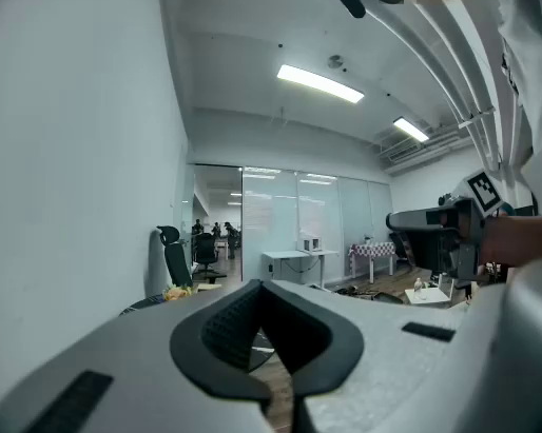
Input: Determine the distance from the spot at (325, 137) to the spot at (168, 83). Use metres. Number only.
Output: 3.46
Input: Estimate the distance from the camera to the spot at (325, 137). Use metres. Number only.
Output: 3.50
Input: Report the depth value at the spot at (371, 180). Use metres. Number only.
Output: 3.95
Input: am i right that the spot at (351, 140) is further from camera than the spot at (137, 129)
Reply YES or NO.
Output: YES
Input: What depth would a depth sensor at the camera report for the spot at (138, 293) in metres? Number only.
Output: 0.82
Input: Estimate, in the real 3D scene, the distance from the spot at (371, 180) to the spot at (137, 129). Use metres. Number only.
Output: 4.87
